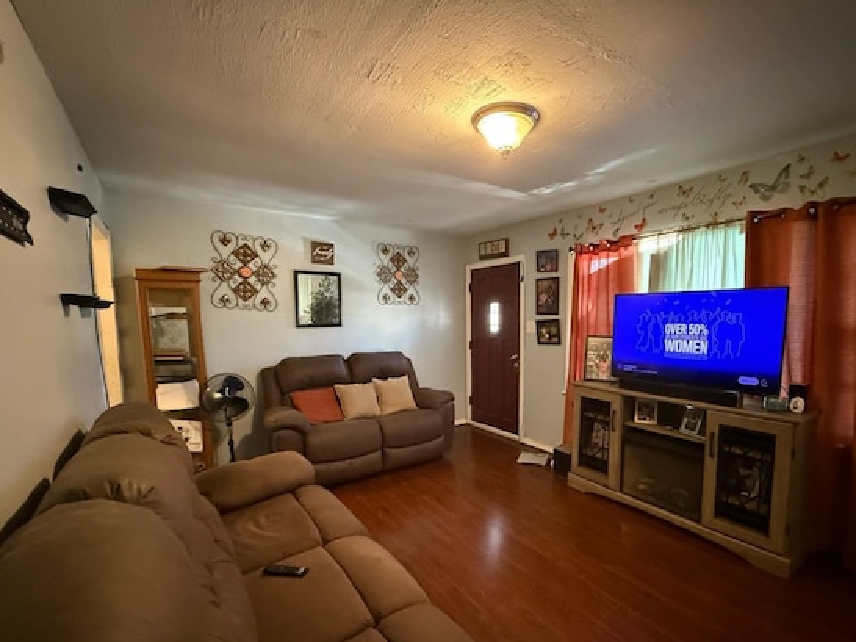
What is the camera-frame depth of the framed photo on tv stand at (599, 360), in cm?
326.1
